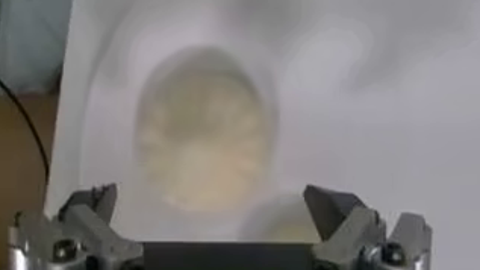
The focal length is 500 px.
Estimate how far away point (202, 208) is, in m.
0.308
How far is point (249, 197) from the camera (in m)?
0.307
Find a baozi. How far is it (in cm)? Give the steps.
Position in the image: (206, 134)
Edges: (165, 76), (243, 201)
Apparent span = √((243 − 165)² + (201 − 76)²) = 147 px
Actual span ≈ 9.1 cm
Distance = focal length × actual span ÷ apparent span = 500 × 9.1 ÷ 147 = 31.0 cm
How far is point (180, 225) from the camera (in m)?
0.309
